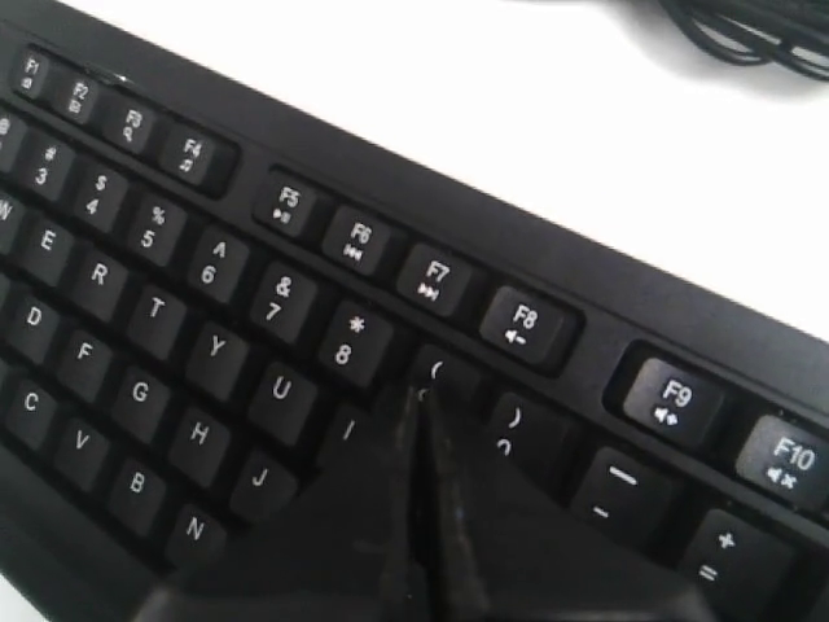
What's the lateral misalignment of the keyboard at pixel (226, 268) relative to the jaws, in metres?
Left: 0.044 metres.
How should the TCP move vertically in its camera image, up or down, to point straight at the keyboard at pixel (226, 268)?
Up.
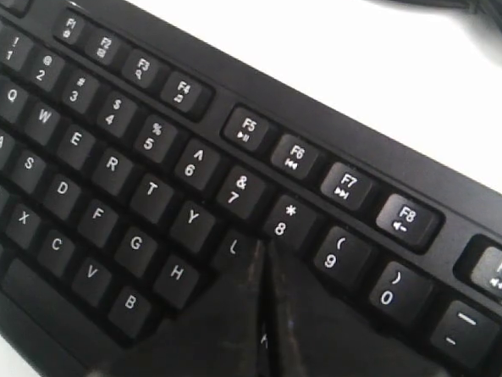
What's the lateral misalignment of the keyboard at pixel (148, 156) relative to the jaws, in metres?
Left: 0.042 metres.
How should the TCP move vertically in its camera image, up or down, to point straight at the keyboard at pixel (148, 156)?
Up.
